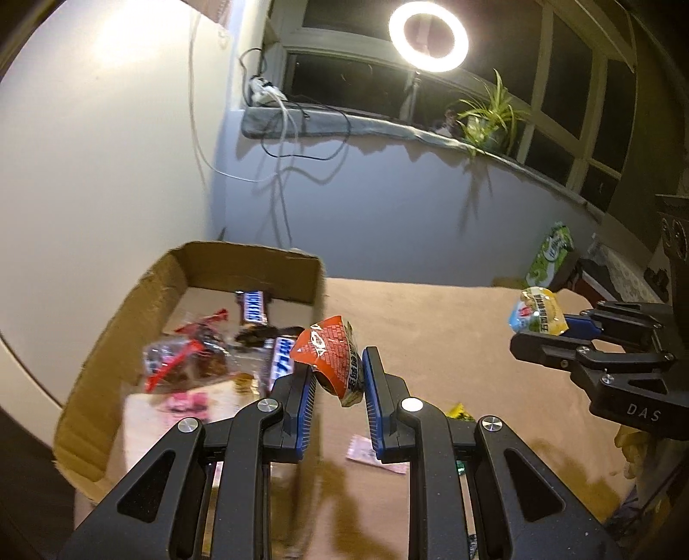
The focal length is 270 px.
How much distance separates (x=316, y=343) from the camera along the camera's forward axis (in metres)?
0.099

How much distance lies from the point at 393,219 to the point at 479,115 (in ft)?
1.405

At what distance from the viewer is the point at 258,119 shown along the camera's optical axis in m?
0.507

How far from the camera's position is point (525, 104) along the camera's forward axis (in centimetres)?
105.2

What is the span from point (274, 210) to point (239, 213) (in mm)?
98

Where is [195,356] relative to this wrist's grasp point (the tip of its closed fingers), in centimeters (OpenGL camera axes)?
(-9.9, -1.4, -2.9)

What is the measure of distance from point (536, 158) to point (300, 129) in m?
1.715

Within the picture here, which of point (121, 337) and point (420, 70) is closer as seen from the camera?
point (121, 337)

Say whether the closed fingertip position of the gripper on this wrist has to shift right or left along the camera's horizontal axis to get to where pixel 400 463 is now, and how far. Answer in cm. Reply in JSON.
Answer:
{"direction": "right", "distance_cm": 4.8}

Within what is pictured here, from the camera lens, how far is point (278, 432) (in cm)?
7.2

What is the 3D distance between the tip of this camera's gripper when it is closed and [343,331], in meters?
0.027

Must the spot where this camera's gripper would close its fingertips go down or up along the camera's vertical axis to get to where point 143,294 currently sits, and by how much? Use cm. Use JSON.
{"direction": "up", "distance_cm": 2.8}

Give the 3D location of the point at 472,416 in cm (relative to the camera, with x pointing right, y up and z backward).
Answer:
(12.8, -12.4, -20.7)

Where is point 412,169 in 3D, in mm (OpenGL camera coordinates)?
(196, 310, -636)

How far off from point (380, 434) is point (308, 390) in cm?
3.0

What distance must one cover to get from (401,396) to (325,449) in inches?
4.95

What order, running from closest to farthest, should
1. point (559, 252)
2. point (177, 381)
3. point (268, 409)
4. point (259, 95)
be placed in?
point (268, 409) < point (177, 381) < point (259, 95) < point (559, 252)

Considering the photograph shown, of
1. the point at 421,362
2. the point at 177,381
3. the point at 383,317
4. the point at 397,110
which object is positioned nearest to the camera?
the point at 177,381

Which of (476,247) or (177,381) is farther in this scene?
(476,247)

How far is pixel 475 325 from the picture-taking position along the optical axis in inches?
12.22

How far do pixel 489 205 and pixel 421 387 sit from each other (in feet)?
2.365

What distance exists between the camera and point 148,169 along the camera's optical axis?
0.823ft

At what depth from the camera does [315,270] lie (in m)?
0.267

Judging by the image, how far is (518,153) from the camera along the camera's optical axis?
128.8 centimetres

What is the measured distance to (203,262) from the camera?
267mm

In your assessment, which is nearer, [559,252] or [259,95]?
[259,95]

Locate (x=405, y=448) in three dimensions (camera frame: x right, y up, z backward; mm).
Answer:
(20, -48, -66)
